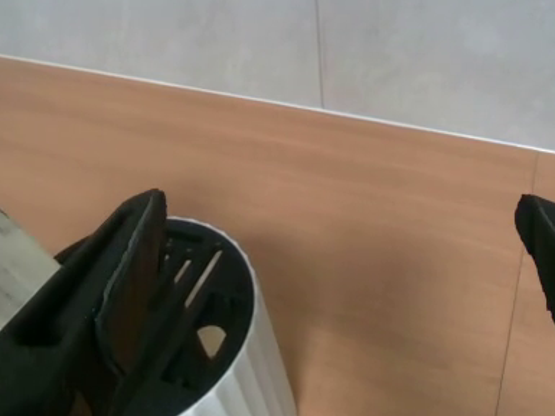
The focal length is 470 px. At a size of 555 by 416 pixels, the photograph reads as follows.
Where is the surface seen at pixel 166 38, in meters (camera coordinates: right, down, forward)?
(-0.188, -0.288, 0.811)

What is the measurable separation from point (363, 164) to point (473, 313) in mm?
258

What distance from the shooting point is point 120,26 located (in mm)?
836

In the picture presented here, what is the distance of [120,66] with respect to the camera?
908 mm

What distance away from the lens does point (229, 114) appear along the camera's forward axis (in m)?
0.767

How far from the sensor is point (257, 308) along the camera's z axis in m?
0.254

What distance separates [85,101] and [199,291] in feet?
2.292

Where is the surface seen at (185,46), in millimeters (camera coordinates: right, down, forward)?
(-155, -271, 803)

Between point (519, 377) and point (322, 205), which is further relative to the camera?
point (322, 205)

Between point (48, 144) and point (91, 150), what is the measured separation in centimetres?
8.3

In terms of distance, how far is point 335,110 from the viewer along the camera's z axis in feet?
2.443

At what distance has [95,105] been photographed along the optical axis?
84.2 centimetres

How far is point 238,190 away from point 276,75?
22.7cm

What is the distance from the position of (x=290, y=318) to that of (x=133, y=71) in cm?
62.5

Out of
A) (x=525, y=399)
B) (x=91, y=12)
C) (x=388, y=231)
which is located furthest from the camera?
(x=91, y=12)

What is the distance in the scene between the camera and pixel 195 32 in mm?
771

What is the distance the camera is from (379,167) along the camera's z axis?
0.633 meters

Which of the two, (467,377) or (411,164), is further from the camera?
(411,164)

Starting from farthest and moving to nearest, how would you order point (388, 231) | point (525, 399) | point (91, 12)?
point (91, 12), point (388, 231), point (525, 399)

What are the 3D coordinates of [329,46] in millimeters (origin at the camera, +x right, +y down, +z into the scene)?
(74, -232, 673)

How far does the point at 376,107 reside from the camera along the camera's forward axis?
71.2 cm

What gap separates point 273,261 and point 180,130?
32.1cm

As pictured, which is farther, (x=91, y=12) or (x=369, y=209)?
(x=91, y=12)
